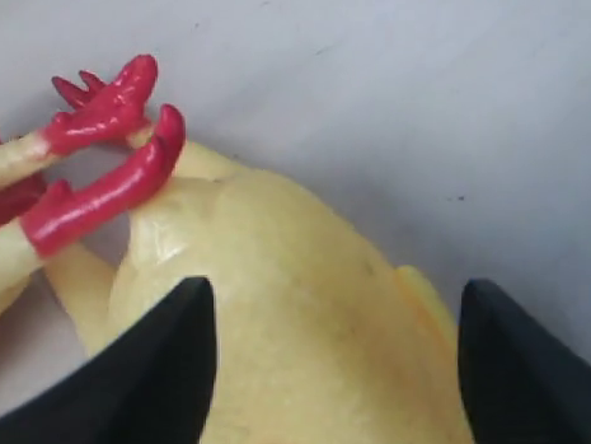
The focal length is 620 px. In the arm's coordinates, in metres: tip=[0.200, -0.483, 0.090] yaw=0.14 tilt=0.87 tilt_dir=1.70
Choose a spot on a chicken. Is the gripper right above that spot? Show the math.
Chicken: at (338, 396)
Going straight down, the gripper lands at: (337, 364)
Gap right in the image ≈ 0.001 m
Gap up in the image ≈ -0.007 m
Image right, in the arm's axes = (cos(yaw), sin(yaw)) = (cos(0.14), sin(0.14)) = (0.990, 0.140)
Image up, in the arm's axes = (-sin(yaw), cos(yaw)) = (-0.140, 0.990)
Move = gap right × image right + gap up × image up = 0.001 × (0.990, 0.140) + (-0.007) × (-0.140, 0.990) = (0.002, -0.007) m
New position = tip + move = (0.200, -0.483) + (0.002, -0.007) = (0.202, -0.490) m
Distance to move = √(0.002² + (-0.007)²) = 0.007 m
Lined up (within 0.02 m)? 0.007 < 0.02, so yes
